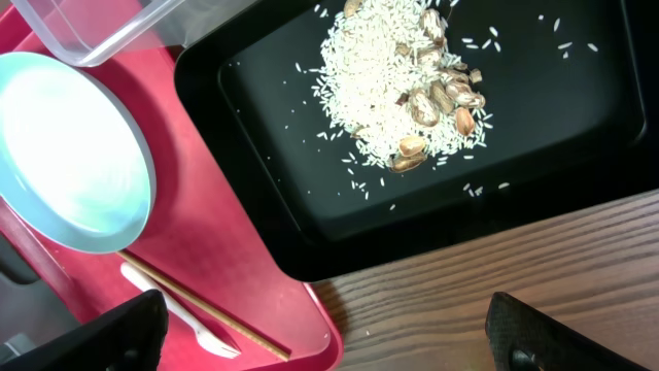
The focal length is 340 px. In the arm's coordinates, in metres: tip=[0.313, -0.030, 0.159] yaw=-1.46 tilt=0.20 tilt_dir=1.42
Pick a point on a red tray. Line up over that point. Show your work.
Red tray: at (200, 243)
Where the gripper would land: (371, 151)
Offset right in the image ≈ -0.157 m
Offset up in the image ≈ -0.102 m
Image right, in the arm's axes = (cos(yaw), sin(yaw)) = (cos(-1.46), sin(-1.46)) = (0.111, -0.994)
Image up, in the arm's axes = (-sin(yaw), cos(yaw)) = (0.994, 0.111)
Move = offset right · image right + offset up · image up = -0.157 · (0.111, -0.994) + (-0.102) · (0.994, 0.111) = (-0.119, 0.145) m
Target = tip + move = (0.313, -0.030) + (-0.119, 0.145) = (0.194, 0.115) m
Length of the move = √((-0.119)² + 0.145²) = 0.188 m
Lined up before moving (within 0.02 m)? 0.188 ≥ 0.02, so no
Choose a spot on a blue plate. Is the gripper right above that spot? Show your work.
Blue plate: at (76, 161)
Where the gripper would land: (371, 151)
Offset right in the image ≈ -0.273 m
Offset up in the image ≈ -0.027 m
Image right, in the arm's axes = (cos(yaw), sin(yaw)) = (cos(-1.46), sin(-1.46)) = (0.111, -0.994)
Image up, in the arm's axes = (-sin(yaw), cos(yaw)) = (0.994, 0.111)
Move = offset right · image right + offset up · image up = -0.273 · (0.111, -0.994) + (-0.027) · (0.994, 0.111) = (-0.057, 0.268) m
Target = tip + move = (0.313, -0.030) + (-0.057, 0.268) = (0.256, 0.238) m
Length of the move = √((-0.057)² + 0.268²) = 0.274 m
Lined up (within 0.02 m)? 0.274 ≥ 0.02, so no
